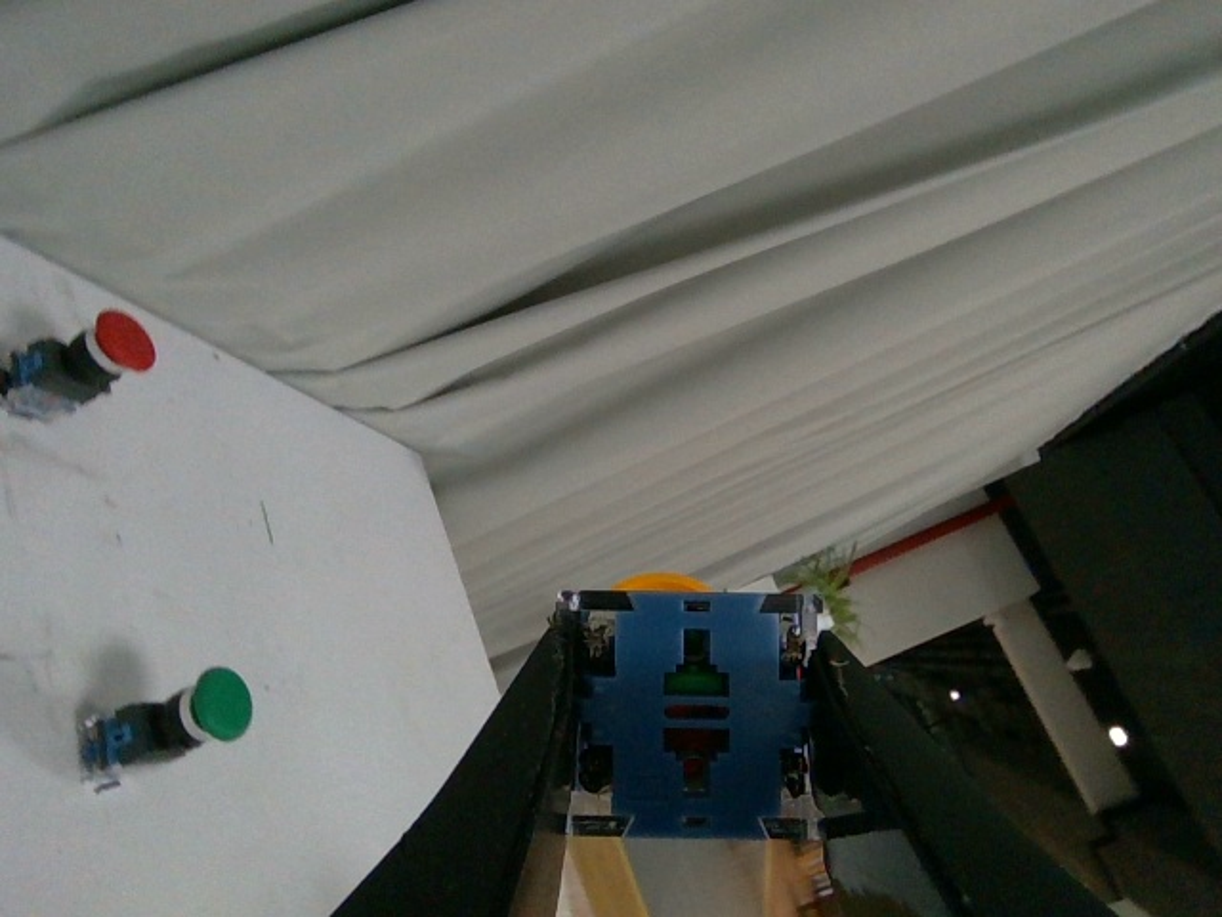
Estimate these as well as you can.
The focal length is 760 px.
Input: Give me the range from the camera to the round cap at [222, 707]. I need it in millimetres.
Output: 381 millimetres
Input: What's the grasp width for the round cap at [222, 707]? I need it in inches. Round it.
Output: 1 inch
